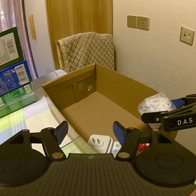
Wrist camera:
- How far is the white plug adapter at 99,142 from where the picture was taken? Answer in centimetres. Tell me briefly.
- Maybe 25.8 cm.
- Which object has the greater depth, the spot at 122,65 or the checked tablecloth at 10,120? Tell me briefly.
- Looks like the spot at 122,65.
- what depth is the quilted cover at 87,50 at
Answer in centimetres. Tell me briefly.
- Depth: 64.5 cm.
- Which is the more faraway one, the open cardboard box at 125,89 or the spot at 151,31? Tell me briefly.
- It would be the spot at 151,31.
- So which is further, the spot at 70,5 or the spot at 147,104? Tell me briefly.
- The spot at 70,5 is further away.
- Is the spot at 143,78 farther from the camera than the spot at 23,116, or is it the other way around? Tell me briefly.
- It would be the spot at 143,78.
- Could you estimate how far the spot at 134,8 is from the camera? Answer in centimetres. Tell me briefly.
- Around 54.1 cm.
